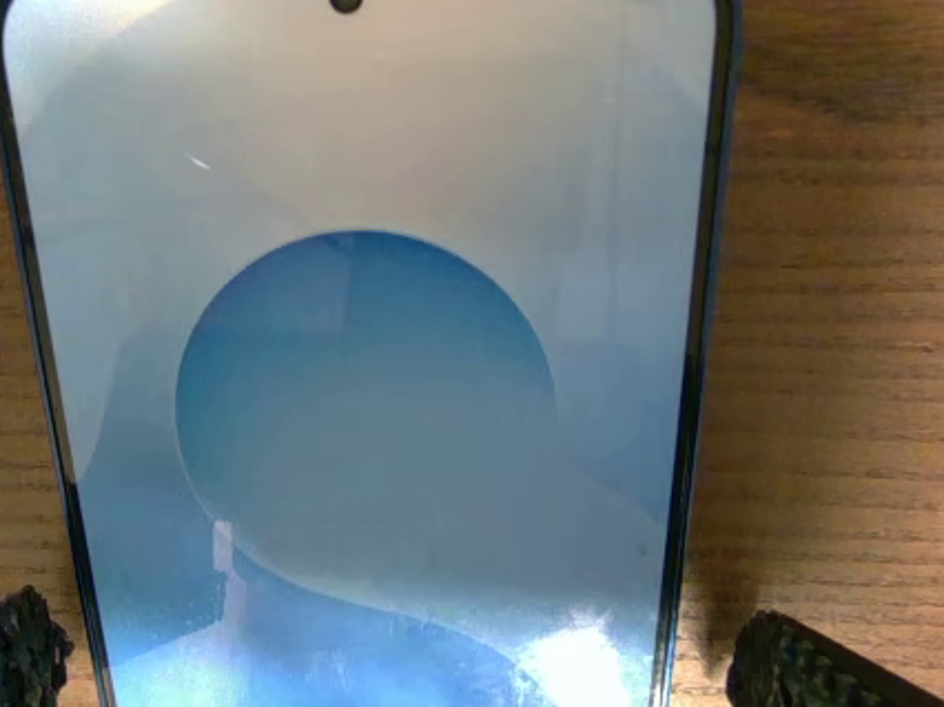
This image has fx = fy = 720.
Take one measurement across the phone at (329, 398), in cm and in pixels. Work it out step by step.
Physical span ≈ 8.0 cm
Edge pixels: (47, 398), (699, 398)
Span in pixels = 699 - 47 = 652 px
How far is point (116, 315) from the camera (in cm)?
8.4
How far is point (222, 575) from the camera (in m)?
0.093
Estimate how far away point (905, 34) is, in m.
0.077
